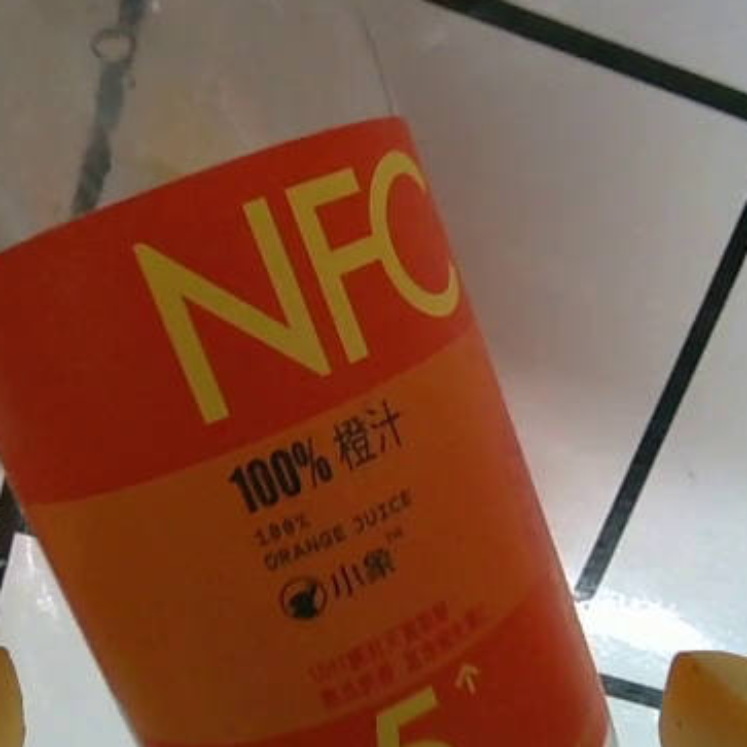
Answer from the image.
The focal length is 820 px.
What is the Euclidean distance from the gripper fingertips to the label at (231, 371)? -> About 1.7 inches.
